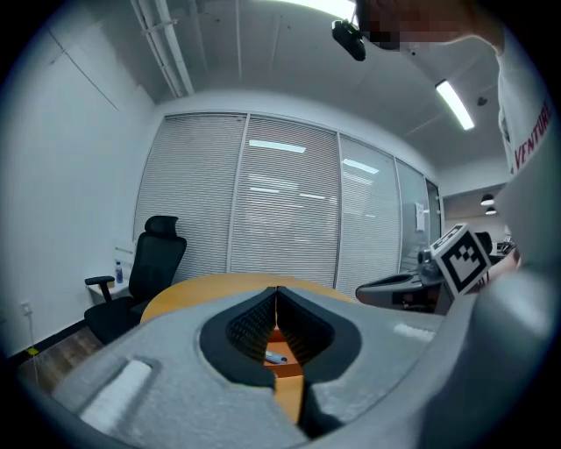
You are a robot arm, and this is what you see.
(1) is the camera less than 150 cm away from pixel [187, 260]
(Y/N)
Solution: Y
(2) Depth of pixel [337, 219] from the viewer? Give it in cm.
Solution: Roughly 136.0 cm
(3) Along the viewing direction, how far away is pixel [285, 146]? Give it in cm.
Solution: Roughly 131.7 cm
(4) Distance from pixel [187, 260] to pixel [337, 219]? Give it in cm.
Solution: Roughly 156.6 cm
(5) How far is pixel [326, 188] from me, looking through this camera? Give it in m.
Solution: Roughly 1.364 m
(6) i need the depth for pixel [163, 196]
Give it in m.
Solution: Roughly 1.071 m
